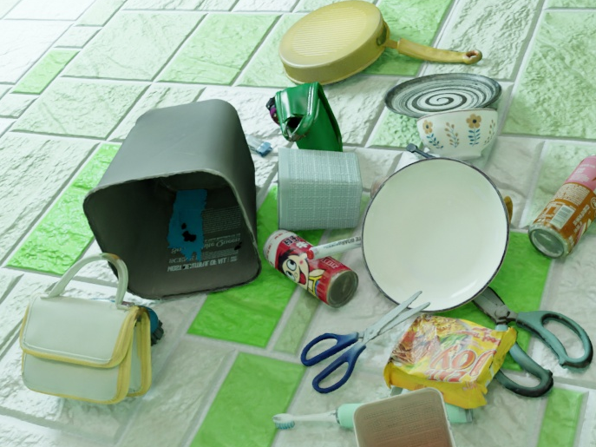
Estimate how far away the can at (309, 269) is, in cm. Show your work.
Opposite edges: (266, 239), (353, 296)
True size parallel to the image plane ≈ 13.4 cm
Apparent size = sqrt((353 - 266)^2 + (296 - 239)^2) = 104 px
Focal length ≈ 800 px
Depth = focal length * true size / apparent size = 800 * 13.4 / 104 = 103.1 cm
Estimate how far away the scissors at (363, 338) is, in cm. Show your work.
Opposite edges: (313, 388), (419, 291)
True size parallel to the image plane ≈ 17.0 cm
Apparent size = sqrt((419 - 313)^2 + (388 - 291)^2) = 144 px
Depth = focal length * true size / apparent size = 800 * 17.0 / 144 = 94.4 cm
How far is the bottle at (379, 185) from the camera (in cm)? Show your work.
Opposite edges: (370, 188), (514, 210)
True size parallel to the image plane ≈ 19.1 cm
Apparent size = sqrt((514 - 370)^2 + (210 - 188)^2) = 146 px
Depth = focal length * true size / apparent size = 800 * 19.1 / 146 = 104.7 cm
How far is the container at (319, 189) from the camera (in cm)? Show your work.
Opposite edges: (278, 189), (362, 189)
True size parallel to the image plane ≈ 11.5 cm
Apparent size = 362 - 278 = 84 px
Depth = focal length * true size / apparent size = 800 * 11.5 / 84 = 109.5 cm
